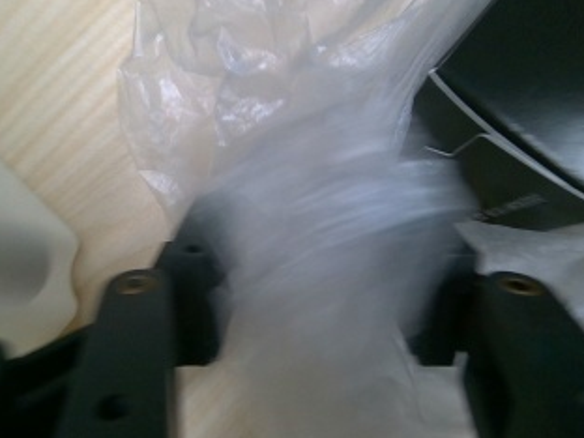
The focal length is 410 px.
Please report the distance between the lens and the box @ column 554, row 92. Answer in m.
0.085
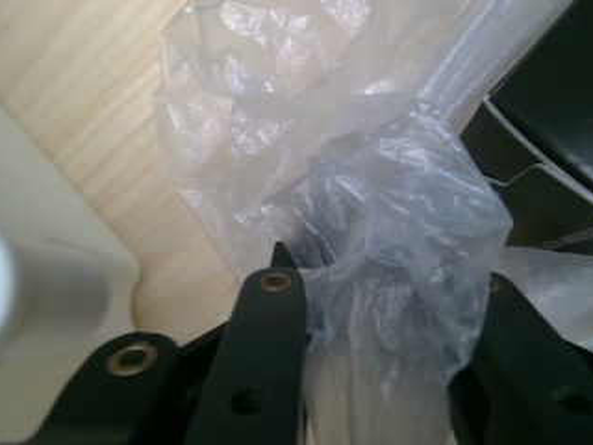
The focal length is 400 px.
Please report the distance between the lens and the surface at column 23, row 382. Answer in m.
0.082
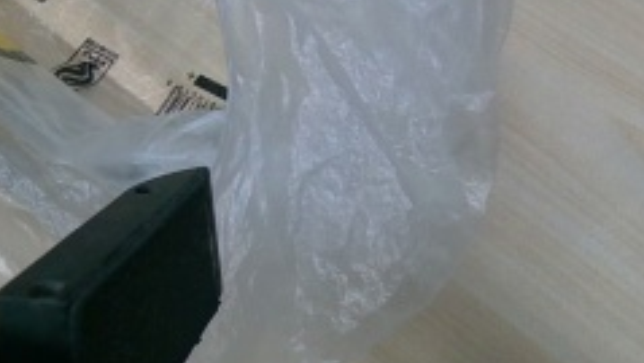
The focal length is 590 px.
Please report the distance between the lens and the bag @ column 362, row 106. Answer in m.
0.178
